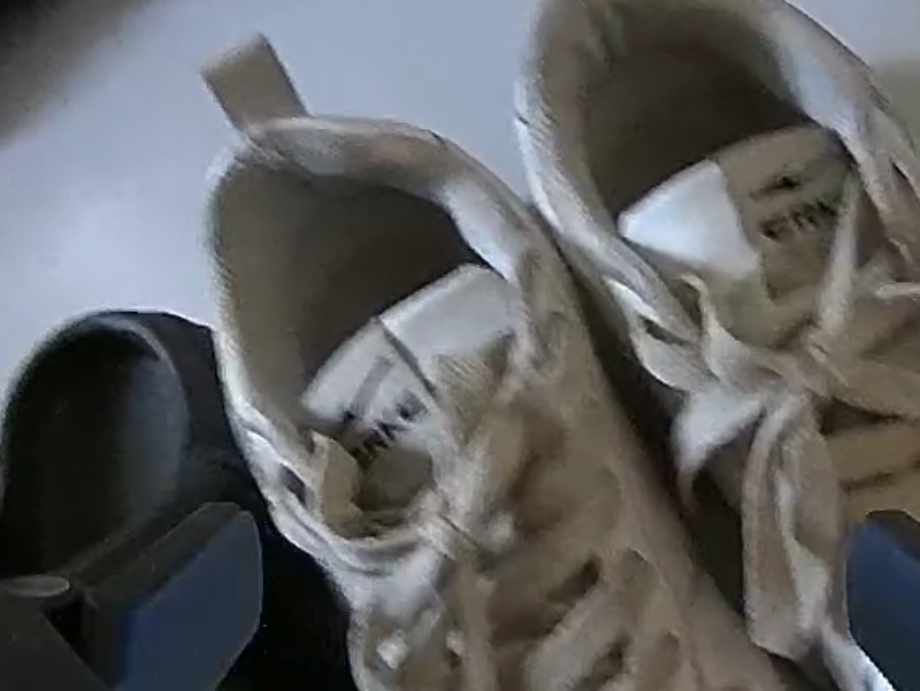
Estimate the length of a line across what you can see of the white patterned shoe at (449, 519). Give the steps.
Real span ≈ 7.2 cm
Edges: (339, 586), (622, 417)
Apparent span = √((622 - 339)² + (586 - 417)²) = 330 px
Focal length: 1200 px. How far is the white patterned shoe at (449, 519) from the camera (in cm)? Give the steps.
Depth = focal length × real span / apparent span = 1200 × 7.2 / 330 = 26.2 cm
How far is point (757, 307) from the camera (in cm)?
25.2
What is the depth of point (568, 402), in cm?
24.2
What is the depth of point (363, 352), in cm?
27.3
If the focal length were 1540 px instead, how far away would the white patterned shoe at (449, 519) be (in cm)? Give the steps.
Depth = focal length × real span / apparent span = 1540 × 7.2 / 330 = 33.6 cm
